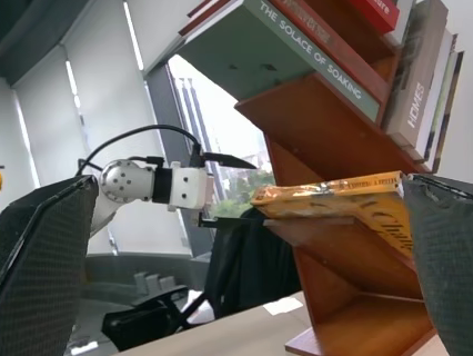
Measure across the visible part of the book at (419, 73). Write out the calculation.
Physical span ≈ 4.3 cm
Endpoints: (397, 68), (432, 76)
Span in the image = √((432 - 397)² + (76 - 68)²) = 36 px
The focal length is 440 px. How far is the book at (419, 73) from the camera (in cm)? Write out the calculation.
Depth = focal length · physical span / span in the image = 440 · 4.3 / 36 = 52.6 cm
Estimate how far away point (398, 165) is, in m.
0.514
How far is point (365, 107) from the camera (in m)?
0.483
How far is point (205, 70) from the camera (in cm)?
53.2
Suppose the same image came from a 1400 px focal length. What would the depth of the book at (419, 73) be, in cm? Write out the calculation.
Depth = focal length · physical span / span in the image = 1400 · 4.3 / 36 = 167.2 cm
